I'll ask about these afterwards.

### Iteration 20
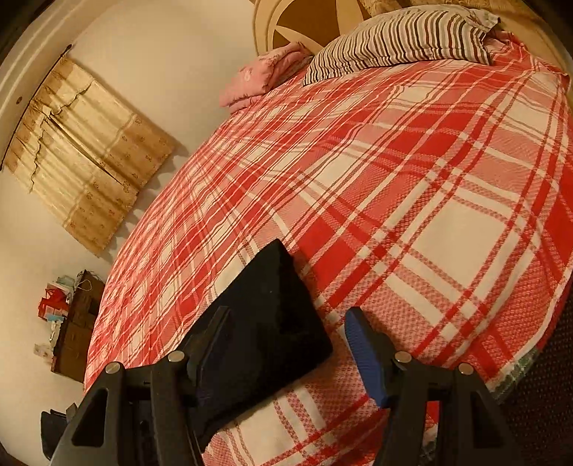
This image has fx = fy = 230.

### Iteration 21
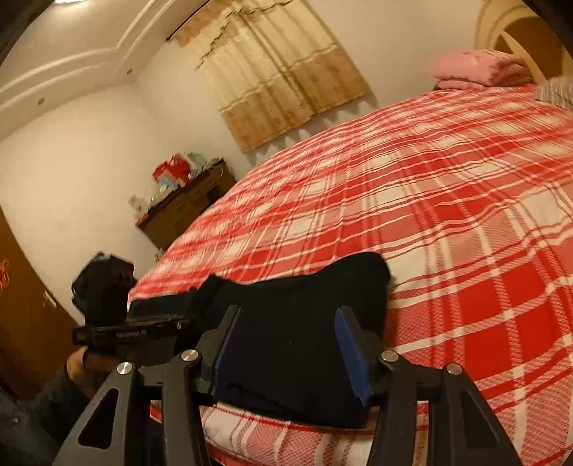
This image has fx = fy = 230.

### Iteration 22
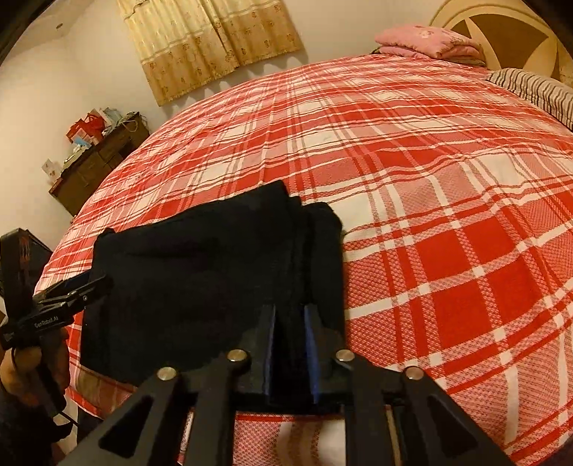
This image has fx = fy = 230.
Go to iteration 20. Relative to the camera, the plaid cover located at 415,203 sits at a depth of 13.2 cm.
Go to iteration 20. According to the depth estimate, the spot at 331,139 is 29.3 cm from the camera.
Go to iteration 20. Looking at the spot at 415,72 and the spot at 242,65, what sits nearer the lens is the spot at 415,72.
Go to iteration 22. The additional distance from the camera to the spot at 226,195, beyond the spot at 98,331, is 11.8 cm.
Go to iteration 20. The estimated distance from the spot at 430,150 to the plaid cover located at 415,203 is 5.7 cm.
